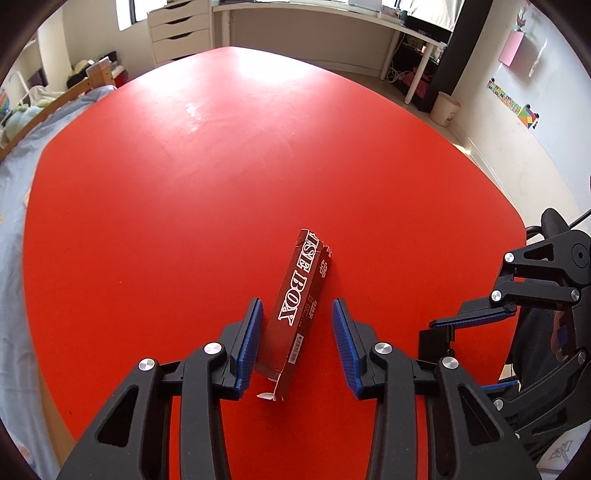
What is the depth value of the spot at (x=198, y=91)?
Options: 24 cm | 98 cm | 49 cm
24 cm
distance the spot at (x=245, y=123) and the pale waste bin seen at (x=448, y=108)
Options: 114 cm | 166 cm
166 cm
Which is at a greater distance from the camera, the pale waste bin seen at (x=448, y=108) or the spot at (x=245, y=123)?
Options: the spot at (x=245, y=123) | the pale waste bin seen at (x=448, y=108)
the pale waste bin seen at (x=448, y=108)
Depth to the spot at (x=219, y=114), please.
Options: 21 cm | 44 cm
21 cm
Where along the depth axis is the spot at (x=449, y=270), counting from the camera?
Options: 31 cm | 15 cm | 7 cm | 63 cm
15 cm
